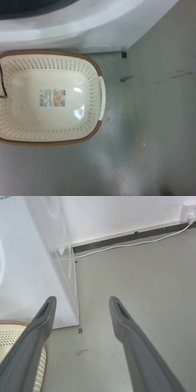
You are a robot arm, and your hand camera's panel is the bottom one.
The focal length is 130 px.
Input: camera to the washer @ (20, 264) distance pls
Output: about 258 millimetres
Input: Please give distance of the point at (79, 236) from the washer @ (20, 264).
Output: about 599 millimetres
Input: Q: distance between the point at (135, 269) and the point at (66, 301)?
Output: about 453 millimetres
